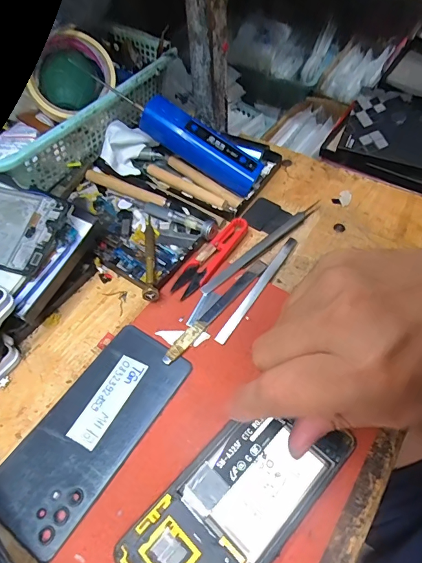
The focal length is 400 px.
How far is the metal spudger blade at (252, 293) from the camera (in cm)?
35.1
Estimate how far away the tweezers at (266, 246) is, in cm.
37.8
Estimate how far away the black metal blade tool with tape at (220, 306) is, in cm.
33.9
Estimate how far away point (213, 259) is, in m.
0.36
